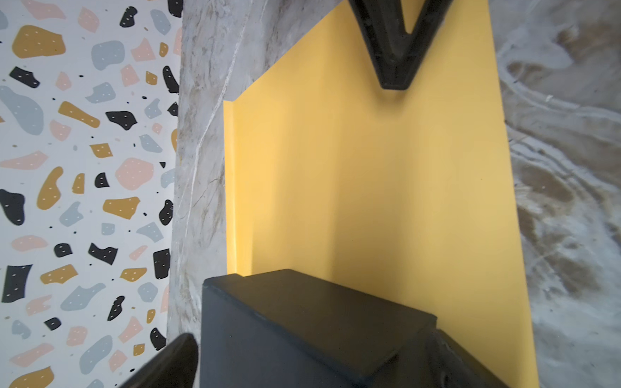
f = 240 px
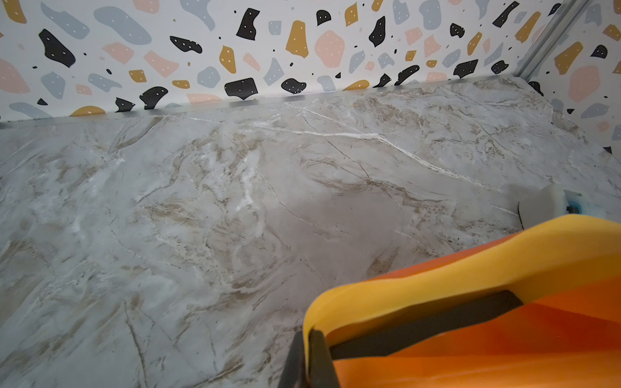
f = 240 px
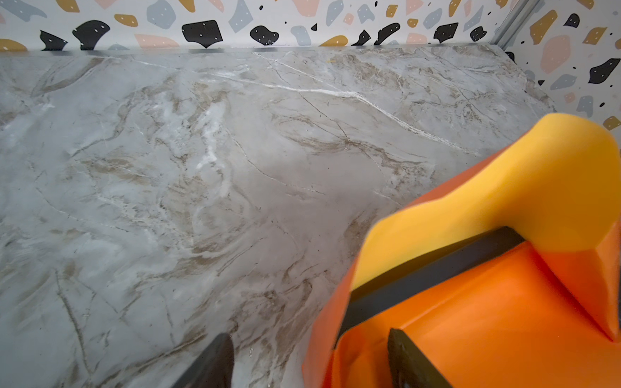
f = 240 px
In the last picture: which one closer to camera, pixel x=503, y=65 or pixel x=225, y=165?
Pixel x=225, y=165.
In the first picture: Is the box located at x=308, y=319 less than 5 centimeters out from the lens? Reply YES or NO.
NO.
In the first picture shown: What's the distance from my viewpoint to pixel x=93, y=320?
40.9 centimeters.
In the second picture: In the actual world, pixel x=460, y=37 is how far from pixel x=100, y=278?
70.1 centimeters.
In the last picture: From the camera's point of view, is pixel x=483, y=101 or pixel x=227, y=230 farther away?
Pixel x=483, y=101.
